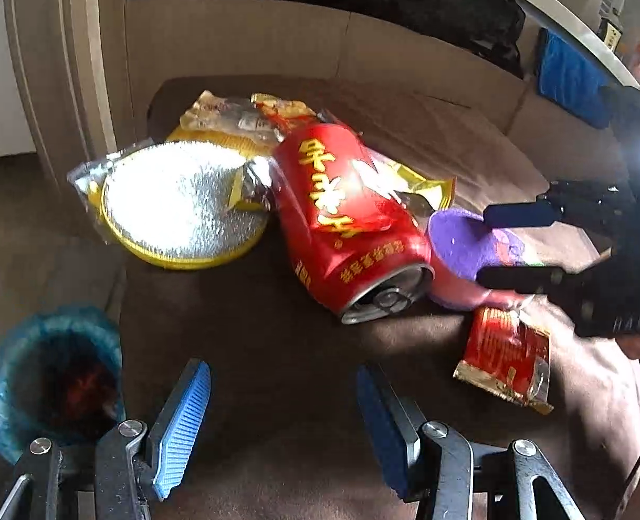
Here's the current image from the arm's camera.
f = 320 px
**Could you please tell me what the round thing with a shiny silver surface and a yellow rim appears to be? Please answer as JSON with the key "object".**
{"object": "a foil-topped container or lid"}

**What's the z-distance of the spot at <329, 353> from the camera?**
about 16.1cm

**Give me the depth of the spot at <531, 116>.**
about 62.0cm

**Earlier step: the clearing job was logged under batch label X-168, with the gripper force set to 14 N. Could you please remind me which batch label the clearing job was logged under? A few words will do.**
Batch label X-168.

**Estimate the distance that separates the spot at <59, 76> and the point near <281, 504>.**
about 70.6cm

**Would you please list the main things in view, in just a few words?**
Drink can, foil-topped container, wrappers, purple-and-pink item, lined bin, grippers, blue cloth.

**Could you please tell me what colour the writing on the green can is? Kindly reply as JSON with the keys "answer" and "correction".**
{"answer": "yellow", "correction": "The can is red, not green."}

